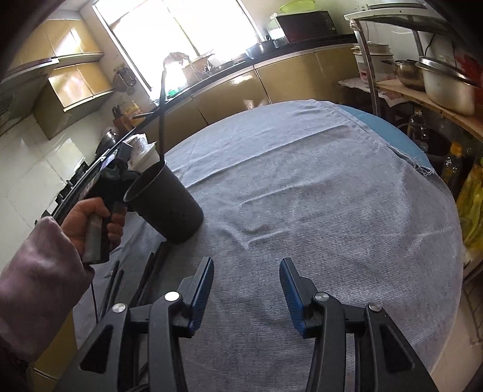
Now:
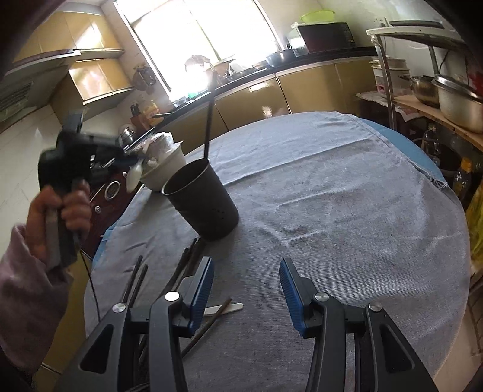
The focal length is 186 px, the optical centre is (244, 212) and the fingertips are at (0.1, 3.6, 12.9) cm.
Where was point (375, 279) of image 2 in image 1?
[343, 286]
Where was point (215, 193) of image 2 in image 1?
[176, 195]
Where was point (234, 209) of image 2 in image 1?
[198, 209]
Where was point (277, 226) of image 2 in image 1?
[239, 226]
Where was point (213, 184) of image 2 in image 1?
[173, 186]
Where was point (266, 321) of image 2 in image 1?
[223, 329]
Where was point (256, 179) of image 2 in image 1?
[224, 176]
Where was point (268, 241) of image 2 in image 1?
[229, 242]
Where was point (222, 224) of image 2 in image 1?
[184, 226]
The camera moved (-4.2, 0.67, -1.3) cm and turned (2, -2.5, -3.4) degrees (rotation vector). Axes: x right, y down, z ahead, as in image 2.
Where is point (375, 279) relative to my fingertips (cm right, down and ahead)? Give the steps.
Match in image 1: (343, 286)
Lens distortion: too large to triangulate
Estimated depth ≈ 14.1 cm
Right of the camera ≈ 12.9 cm
Down from the camera ≈ 6.6 cm
Offset = (right, down, depth) - fingertips = (12.9, 6.6, 14.1) - (0.1, 3.6, 12.9) = (12.8, 3.0, 1.2) cm
Between the fingers? no
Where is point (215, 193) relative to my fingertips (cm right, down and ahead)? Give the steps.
Match in image 1: (176, 195)
Lens distortion: too large to triangulate
Estimated depth ≈ 24.5 cm
Right of the camera = (x - centre x) × depth / focal length = (215 - 244) × 24.5 / 186 = -3.8 cm
Down from the camera = (y - centre y) × depth / focal length = (193 - 212) × 24.5 / 186 = -2.5 cm
Offset = (right, down, depth) - fingertips = (-3.8, -2.5, 24.5) - (0.1, 3.6, 12.9) = (-3.9, -6.1, 11.6) cm
Between the fingers? no
